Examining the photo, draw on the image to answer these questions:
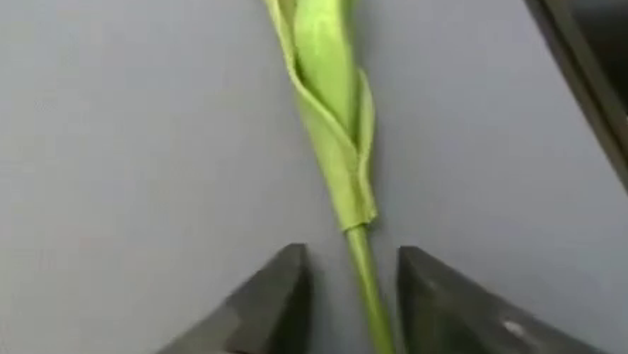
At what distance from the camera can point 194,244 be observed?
0.308 feet

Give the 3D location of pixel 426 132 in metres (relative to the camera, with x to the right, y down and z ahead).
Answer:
(0.027, -0.011, 0.112)

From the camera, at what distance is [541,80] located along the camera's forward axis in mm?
122

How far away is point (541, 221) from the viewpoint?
105mm

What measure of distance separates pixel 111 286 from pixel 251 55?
0.063 metres

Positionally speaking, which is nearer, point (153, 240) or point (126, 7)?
point (153, 240)

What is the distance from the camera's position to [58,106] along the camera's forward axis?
10.4cm

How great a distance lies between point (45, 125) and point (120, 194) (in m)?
0.025

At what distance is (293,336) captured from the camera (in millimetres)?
76

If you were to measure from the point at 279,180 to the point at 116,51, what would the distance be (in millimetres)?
52

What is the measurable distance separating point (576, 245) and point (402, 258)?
0.041 metres

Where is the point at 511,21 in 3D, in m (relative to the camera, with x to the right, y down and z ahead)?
(0.055, -0.043, 0.129)

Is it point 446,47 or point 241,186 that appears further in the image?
point 446,47

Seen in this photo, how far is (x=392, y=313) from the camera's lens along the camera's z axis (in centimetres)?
9.2

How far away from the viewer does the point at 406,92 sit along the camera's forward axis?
0.116m

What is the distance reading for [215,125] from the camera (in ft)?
0.348

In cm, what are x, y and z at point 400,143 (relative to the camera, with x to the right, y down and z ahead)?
(2.1, -0.8, 11.0)

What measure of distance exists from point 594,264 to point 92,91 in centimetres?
12.1

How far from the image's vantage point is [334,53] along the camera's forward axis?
10.4 cm

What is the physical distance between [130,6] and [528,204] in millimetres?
110
